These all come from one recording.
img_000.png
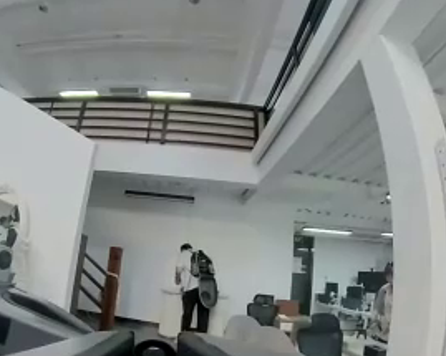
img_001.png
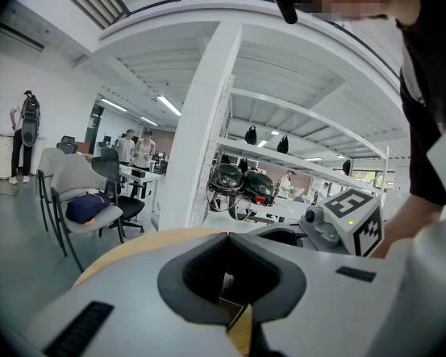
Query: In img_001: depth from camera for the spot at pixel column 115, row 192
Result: I'd say 0.84 m.
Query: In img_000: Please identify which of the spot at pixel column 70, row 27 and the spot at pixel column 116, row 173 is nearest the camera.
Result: The spot at pixel column 116, row 173 is nearer the lens.
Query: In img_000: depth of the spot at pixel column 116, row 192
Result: Maybe 4.28 m.
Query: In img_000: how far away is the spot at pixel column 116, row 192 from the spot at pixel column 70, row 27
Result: It's about 4.08 m.
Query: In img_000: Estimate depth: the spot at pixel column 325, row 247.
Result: It's about 5.69 m away.
